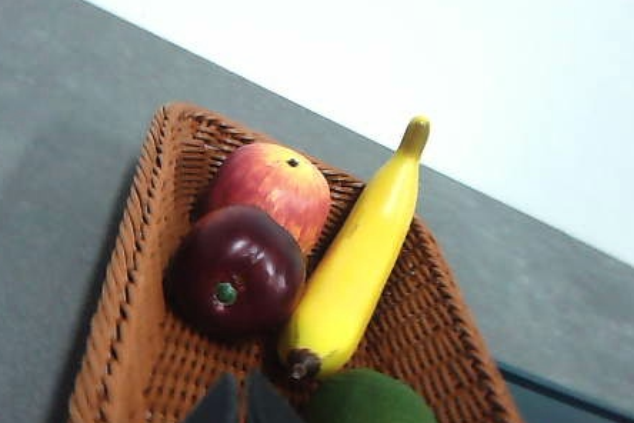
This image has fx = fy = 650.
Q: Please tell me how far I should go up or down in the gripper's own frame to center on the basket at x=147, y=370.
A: It's 78 millimeters down in the gripper's frame.
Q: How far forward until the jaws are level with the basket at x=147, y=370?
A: 132 millimeters along the approach axis.
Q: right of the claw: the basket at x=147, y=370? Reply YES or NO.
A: NO
